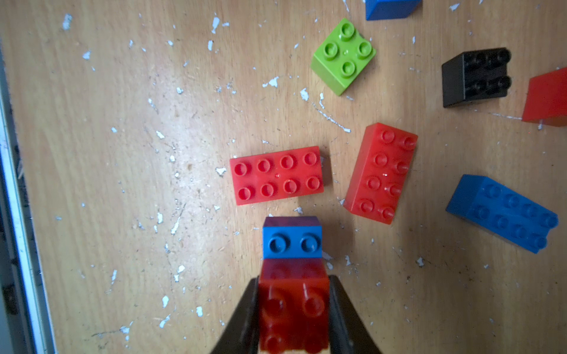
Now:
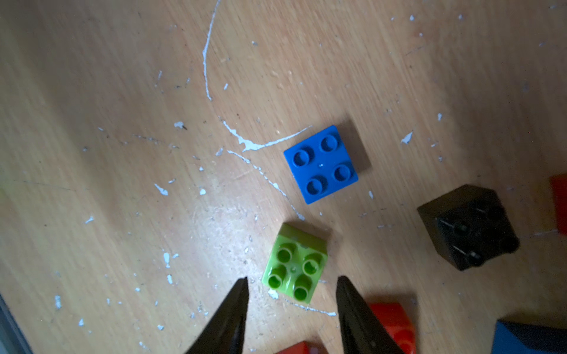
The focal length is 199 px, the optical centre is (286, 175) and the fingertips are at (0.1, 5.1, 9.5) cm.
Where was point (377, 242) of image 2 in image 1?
[404, 81]
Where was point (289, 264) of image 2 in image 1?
[344, 45]
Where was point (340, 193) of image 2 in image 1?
[391, 28]
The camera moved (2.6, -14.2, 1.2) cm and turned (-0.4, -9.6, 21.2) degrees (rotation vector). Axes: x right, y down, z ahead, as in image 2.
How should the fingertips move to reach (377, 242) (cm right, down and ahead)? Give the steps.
Match in image 1: (404, 81)
Lens distortion: small
With the camera's turn undone = (404, 81) rotated by (0.4, 9.6, -21.2) degrees = (405, 22)
Disparity in y = 22 - 242 = -220 px
Pixels from centre = 22 - 175 = -153 px
Depth = (focal length * move down - pixels from centre * move ahead) / disparity = (199 * (-14.2) - (-153) * 1.2) / (-220) = (-2825.8 - (-183.6)) / (-220) = -2642.2 / (-220) = 12.0 cm
Right of the camera ~ 5.5 cm
Down from the camera ~ 3.8 cm
Offset = (right, down, depth) - fingertips = (5.5, 3.8, 12.0) - (0.1, 5.1, 9.5) = (5.4, -1.3, 2.5) cm
If I closed now, would that point be between the fingertips? no
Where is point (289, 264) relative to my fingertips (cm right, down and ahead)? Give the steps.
Match in image 1: (344, 45)
Lens distortion: small
With the camera's turn undone = (344, 45) rotated by (0.4, 9.6, -21.2) degrees = (326, 18)
Disparity in y = 18 - 264 = -246 px
Pixels from centre = 18 - 175 = -157 px
Depth = (focal length * move down - pixels from centre * move ahead) / disparity = (199 * (-14.2) - (-157) * 1.2) / (-246) = (-2825.8 - (-188.4)) / (-246) = -2637.4 / (-246) = 10.7 cm
Right of the camera ~ 0.1 cm
Down from the camera ~ 4.5 cm
Offset = (right, down, depth) - fingertips = (0.1, 4.5, 10.7) - (0.1, 5.1, 9.5) = (0.0, -0.6, 1.2) cm
If I closed now, would that point be between the fingertips? maybe
